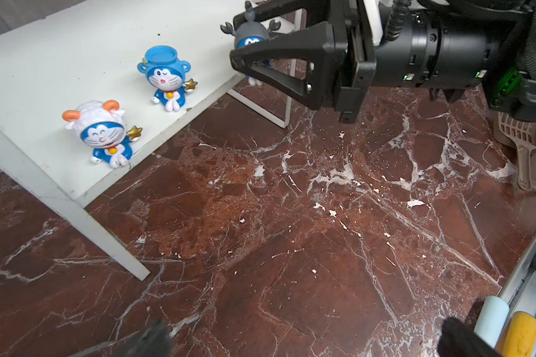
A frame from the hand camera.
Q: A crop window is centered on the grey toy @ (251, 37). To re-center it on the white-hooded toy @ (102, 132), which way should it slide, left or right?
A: Left
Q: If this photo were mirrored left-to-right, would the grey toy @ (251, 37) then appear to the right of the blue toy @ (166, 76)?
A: No
